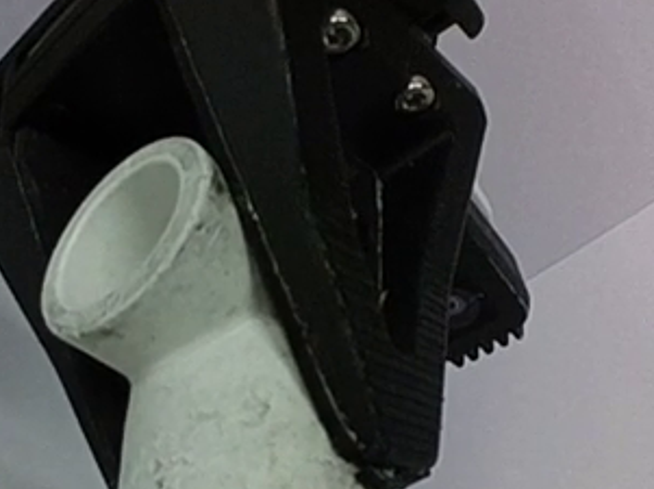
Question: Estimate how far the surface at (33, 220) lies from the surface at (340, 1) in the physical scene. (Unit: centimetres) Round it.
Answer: Roughly 6 centimetres.

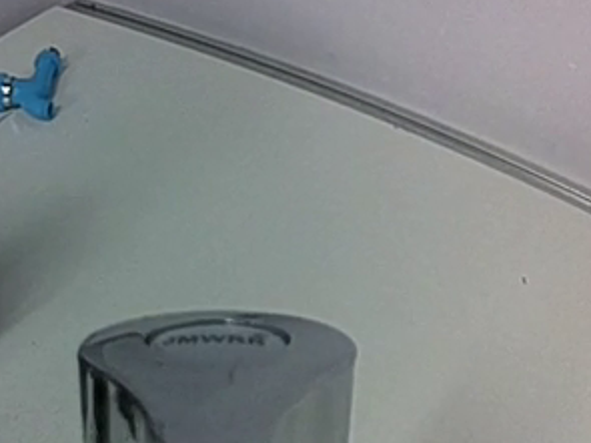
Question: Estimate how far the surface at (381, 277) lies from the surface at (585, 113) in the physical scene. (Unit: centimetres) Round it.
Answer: Roughly 22 centimetres.

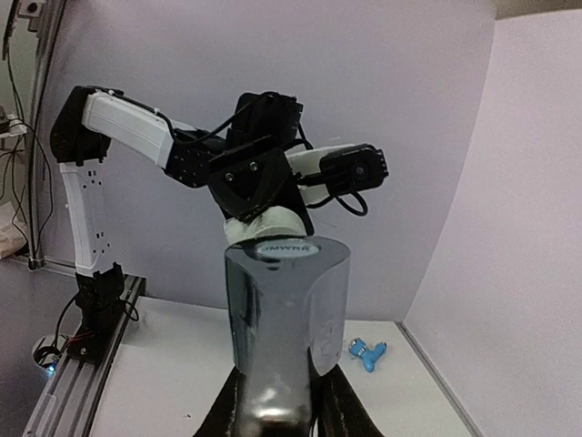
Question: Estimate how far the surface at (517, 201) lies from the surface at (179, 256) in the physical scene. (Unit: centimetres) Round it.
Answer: Roughly 78 centimetres.

